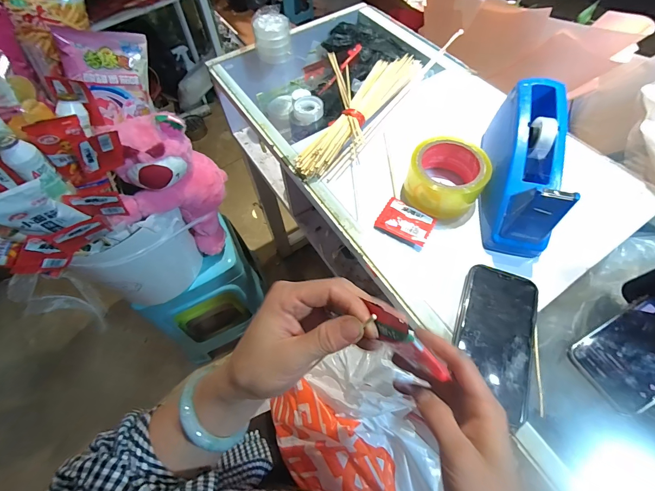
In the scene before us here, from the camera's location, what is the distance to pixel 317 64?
72.4 cm

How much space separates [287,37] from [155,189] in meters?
0.381

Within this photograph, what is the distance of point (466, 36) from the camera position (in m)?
0.702

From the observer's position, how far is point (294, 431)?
1.423ft

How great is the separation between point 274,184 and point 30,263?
0.422 meters

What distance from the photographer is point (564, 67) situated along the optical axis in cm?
71.6

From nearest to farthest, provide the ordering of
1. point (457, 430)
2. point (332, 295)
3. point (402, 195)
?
point (332, 295) < point (457, 430) < point (402, 195)

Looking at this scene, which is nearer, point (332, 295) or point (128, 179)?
point (332, 295)

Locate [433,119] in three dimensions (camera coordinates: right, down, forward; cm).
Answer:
(18.1, -21.5, 53.1)

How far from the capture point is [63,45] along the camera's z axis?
43.0cm

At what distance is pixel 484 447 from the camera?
22.9 cm

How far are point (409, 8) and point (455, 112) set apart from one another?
1037 millimetres

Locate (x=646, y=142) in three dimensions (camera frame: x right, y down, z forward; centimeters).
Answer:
(58.6, -19.0, 57.7)

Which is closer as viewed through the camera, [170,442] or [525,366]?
[170,442]

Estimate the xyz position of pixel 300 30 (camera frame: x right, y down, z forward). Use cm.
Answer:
(-6.0, -48.4, 69.4)

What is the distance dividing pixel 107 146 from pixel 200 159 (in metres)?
0.173

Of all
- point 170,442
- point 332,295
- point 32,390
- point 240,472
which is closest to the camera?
point 332,295

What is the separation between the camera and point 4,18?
412 mm

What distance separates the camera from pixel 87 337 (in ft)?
3.514

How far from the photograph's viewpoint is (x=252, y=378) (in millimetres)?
213

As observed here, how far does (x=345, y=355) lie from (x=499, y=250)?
238 millimetres

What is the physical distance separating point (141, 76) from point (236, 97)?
156 mm

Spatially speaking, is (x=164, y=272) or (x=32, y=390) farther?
(x=32, y=390)
